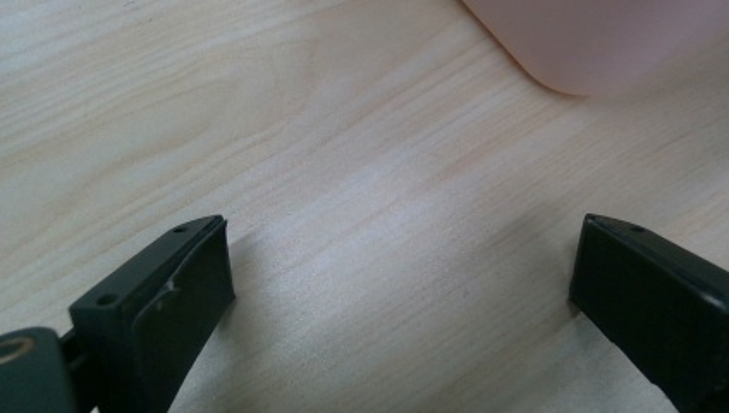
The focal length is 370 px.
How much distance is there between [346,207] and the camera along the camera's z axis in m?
0.10

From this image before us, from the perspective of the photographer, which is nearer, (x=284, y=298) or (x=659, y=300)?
(x=659, y=300)

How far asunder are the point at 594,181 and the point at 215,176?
10.9 centimetres

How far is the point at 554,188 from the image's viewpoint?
106mm

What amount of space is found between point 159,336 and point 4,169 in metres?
0.09

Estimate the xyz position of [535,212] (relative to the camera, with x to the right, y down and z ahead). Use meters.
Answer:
(0.048, 0.002, 0.104)

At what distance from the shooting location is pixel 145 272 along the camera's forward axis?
0.06 m

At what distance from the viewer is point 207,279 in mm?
75

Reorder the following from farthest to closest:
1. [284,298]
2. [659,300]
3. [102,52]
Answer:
[102,52], [284,298], [659,300]

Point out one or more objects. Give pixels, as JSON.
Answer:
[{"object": "box", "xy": [602, 43]}]

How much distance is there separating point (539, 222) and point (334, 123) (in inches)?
2.57

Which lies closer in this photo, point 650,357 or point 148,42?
point 650,357

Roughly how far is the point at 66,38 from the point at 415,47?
11.5 cm

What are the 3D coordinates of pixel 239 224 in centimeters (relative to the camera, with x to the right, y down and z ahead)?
(-3.4, 0.5, 10.2)

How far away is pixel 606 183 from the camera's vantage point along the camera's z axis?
107 millimetres

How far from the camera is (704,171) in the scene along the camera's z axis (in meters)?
0.11

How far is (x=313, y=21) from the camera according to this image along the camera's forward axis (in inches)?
4.93

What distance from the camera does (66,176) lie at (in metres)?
0.11
